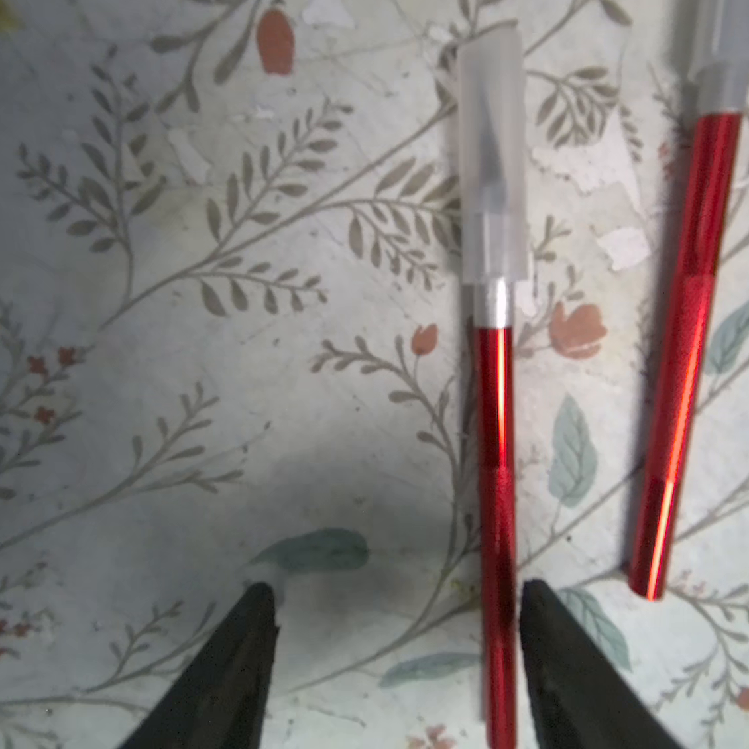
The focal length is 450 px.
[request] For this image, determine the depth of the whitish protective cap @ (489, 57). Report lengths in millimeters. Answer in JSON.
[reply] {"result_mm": 85}
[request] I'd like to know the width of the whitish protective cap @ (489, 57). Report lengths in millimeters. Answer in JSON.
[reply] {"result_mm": 13}
